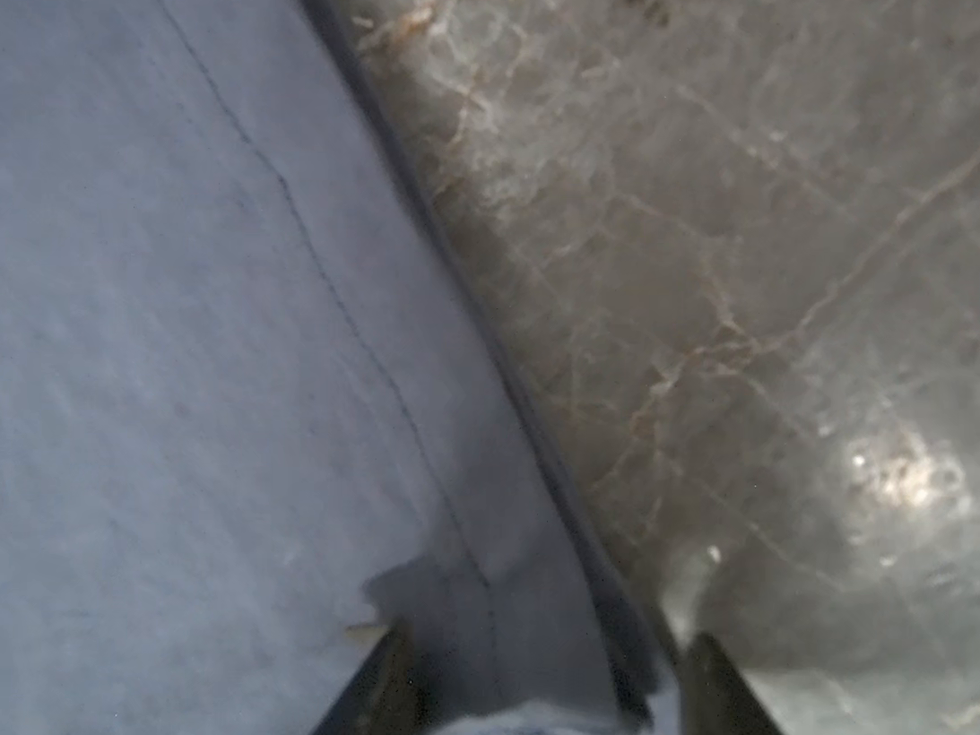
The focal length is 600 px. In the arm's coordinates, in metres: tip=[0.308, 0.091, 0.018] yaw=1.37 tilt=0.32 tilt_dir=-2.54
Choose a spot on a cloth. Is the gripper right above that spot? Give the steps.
Cloth: at (134, 426)
Where the gripper would land: (557, 617)
Offset right in the picture ≈ -0.065 m
Offset up in the picture ≈ 0.033 m
Picture right, in the arm's axes = (cos(yaw), sin(yaw)) = (cos(1.37), sin(1.37)) = (0.199, 0.980)
Picture up, in the arm's axes = (-sin(yaw), cos(yaw)) = (-0.980, 0.199)
Move = offset right × picture right + offset up × picture up = -0.065 × (0.199, 0.980) + 0.033 × (-0.980, 0.199) = (-0.045, -0.057) m
New position = tip + move = (0.308, 0.091) + (-0.045, -0.057) = (0.263, 0.034) m
Length of the move = √((-0.045)² + (-0.057)²) = 0.073 m
Lined up (within 0.02 m)? 0.073 ≥ 0.02, so no
